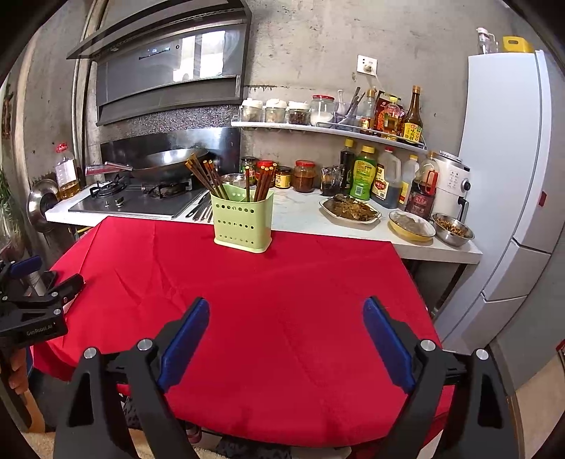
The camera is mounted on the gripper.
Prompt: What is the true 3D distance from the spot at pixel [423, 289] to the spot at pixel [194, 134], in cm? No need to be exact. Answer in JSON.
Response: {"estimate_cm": 143}

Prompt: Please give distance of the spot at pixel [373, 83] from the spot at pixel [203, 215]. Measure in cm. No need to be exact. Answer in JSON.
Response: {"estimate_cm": 88}

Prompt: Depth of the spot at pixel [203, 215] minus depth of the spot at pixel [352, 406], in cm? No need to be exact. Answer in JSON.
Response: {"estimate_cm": 44}

